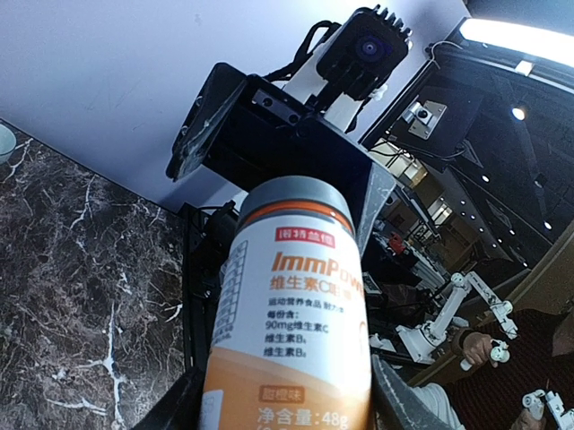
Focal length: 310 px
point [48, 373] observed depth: 24 centimeters.
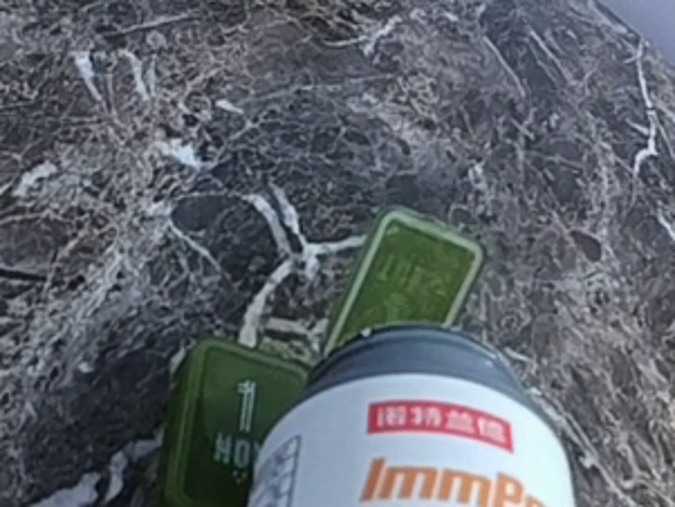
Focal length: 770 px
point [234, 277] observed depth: 21 centimeters.
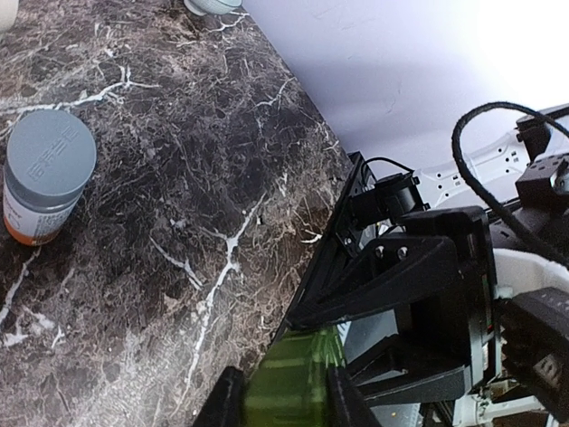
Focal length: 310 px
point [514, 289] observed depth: 12 centimeters.
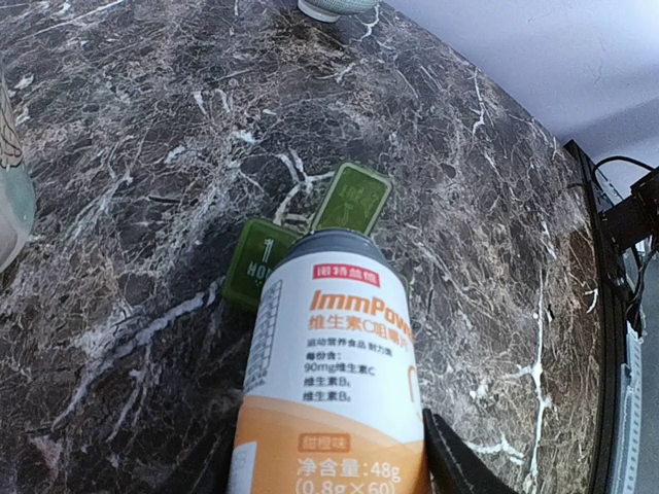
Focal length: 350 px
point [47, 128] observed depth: 16 centimeters.
